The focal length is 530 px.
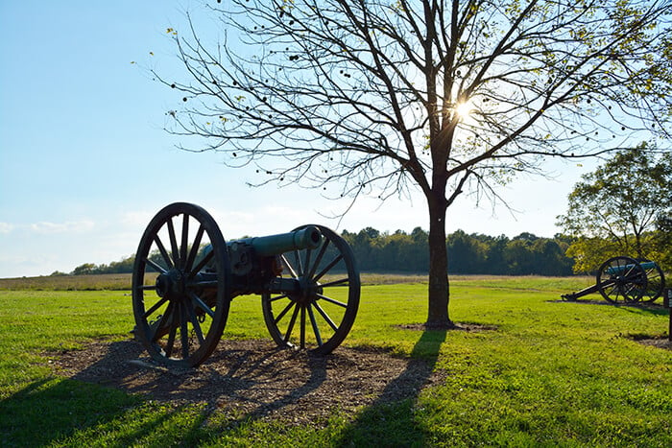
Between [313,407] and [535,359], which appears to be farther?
[535,359]

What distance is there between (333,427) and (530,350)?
204 inches

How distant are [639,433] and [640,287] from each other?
18.1 m

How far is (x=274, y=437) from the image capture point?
4.54 m

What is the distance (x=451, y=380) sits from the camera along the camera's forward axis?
6512 millimetres

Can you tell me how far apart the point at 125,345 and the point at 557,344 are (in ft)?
24.8

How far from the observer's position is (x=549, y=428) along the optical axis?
194 inches

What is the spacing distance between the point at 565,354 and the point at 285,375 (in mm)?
4617

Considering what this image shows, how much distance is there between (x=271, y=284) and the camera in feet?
24.4

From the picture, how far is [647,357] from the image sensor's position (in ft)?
27.6

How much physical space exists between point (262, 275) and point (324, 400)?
7.39 ft

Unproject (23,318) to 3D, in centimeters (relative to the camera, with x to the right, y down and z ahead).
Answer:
(-756, 228, 1283)

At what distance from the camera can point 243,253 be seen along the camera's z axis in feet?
23.5

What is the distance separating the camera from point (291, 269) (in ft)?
28.1

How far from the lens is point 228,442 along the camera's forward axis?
4434mm

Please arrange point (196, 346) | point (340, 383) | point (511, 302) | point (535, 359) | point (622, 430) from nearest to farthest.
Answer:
point (622, 430) → point (340, 383) → point (535, 359) → point (196, 346) → point (511, 302)

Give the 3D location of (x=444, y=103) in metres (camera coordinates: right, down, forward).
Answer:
(2.21, -2.46, 10.77)

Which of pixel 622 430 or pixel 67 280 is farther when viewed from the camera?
pixel 67 280

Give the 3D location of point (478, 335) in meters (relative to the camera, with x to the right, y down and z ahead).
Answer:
(2.86, 2.24, 10.65)

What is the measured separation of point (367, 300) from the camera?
910 inches

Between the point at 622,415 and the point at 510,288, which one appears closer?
the point at 622,415

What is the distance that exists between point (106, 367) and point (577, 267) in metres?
24.8

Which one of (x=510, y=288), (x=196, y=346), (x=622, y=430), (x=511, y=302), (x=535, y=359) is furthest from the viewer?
(x=510, y=288)
